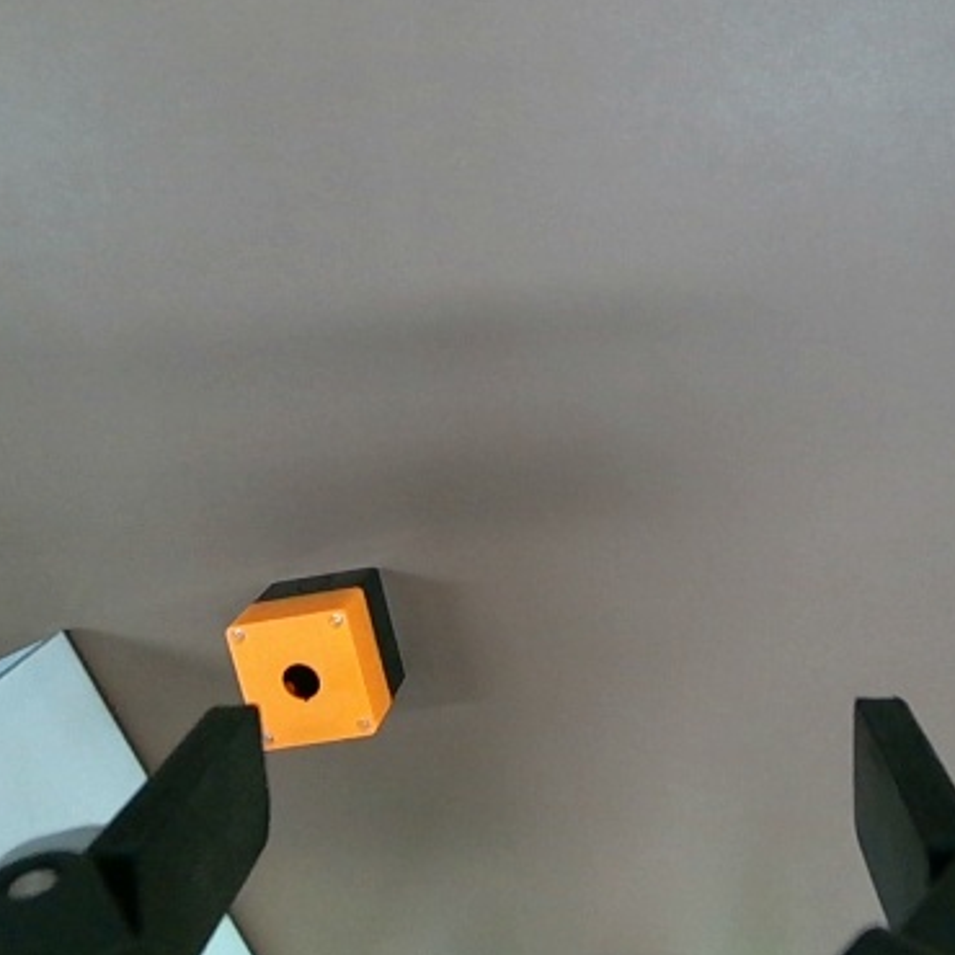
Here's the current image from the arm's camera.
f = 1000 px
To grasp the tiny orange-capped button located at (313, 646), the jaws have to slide left.
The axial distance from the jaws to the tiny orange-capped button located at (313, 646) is 38 centimetres.
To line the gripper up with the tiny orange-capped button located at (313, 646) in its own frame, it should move 16 centimetres left and 15 centimetres down.
